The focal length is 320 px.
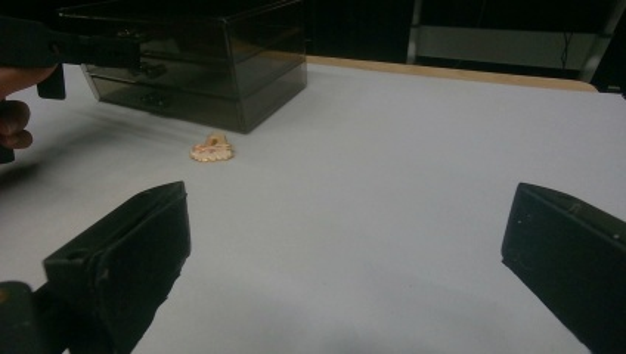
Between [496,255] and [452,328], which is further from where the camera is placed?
[496,255]

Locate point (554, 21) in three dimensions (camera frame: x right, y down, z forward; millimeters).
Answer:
(1132, -728, 1491)

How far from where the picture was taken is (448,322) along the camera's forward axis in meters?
0.160

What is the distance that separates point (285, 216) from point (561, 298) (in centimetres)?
17.1

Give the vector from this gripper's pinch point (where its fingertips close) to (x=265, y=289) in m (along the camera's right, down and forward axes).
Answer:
(-0.035, 0.057, 0.067)

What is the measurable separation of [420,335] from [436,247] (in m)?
0.059

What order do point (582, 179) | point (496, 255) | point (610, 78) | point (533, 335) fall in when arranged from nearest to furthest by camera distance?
1. point (533, 335)
2. point (496, 255)
3. point (582, 179)
4. point (610, 78)

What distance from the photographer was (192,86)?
0.311 m

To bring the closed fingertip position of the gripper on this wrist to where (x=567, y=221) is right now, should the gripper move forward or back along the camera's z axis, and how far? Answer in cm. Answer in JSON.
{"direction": "back", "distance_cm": 4.4}

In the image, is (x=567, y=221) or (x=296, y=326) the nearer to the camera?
(x=567, y=221)

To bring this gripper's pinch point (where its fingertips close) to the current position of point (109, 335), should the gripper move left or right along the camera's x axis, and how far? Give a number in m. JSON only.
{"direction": "left", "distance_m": 0.045}

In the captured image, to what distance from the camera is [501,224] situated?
20.9 cm

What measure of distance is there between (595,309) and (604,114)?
0.358 m

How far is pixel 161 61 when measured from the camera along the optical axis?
31.1 cm

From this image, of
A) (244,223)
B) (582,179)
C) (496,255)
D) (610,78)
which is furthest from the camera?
(610,78)

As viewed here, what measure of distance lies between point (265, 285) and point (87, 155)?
0.770ft

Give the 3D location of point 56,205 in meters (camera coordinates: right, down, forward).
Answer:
(-0.197, 0.022, 0.245)

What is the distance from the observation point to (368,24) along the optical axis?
168.4cm

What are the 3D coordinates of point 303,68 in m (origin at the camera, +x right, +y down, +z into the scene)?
(-0.011, -0.130, 0.386)

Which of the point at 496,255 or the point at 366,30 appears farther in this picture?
the point at 366,30

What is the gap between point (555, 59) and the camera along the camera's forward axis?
1.528m

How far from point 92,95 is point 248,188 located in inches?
12.56

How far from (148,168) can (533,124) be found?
0.362 m

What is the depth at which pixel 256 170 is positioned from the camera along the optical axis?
10.63 inches

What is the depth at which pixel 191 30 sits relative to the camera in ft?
0.898

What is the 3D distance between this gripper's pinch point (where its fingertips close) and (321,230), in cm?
10.4

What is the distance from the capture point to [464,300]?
0.169m
